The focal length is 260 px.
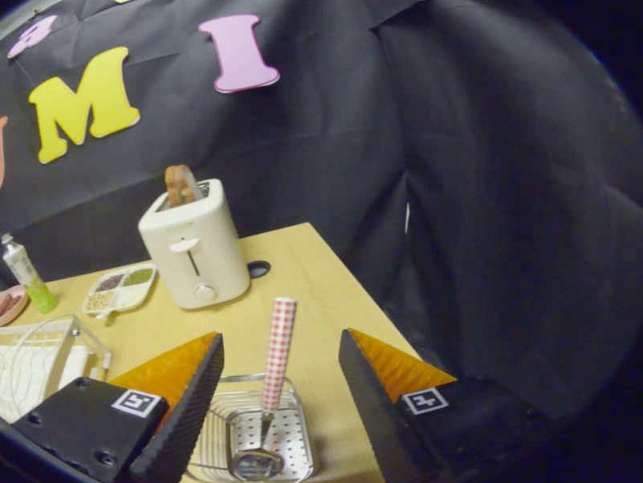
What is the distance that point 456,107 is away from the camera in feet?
1.535

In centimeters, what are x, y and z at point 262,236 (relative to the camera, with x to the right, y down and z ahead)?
(-13.4, -1.2, 57.7)

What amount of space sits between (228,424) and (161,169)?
0.599m

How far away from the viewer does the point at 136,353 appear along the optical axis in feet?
0.846

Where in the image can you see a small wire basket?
[213, 455]

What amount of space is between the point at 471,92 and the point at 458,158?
7.86 inches

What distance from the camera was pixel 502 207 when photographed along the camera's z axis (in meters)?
0.462

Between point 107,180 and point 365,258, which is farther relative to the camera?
point 365,258

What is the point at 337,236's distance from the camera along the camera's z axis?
74.2 cm

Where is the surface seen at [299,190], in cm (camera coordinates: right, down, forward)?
(-5.6, -14.8, 65.0)

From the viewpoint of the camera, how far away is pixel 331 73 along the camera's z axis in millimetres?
541

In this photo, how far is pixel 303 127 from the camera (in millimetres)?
585

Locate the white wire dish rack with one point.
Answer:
(12,362)

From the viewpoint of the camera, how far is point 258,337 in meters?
0.297

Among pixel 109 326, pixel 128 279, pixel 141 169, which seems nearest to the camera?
pixel 109 326

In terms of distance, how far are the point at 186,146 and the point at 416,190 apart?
2.122 ft

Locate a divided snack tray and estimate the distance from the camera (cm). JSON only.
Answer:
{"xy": [121, 289], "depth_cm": 38.5}

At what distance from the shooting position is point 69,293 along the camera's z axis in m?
0.397

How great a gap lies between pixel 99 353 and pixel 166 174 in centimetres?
35.0

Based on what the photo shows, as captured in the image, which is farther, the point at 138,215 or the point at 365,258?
the point at 365,258

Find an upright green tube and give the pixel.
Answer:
(27, 273)

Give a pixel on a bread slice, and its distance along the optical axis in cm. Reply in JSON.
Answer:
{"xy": [181, 185], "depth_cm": 33.4}

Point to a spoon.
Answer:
(278, 354)
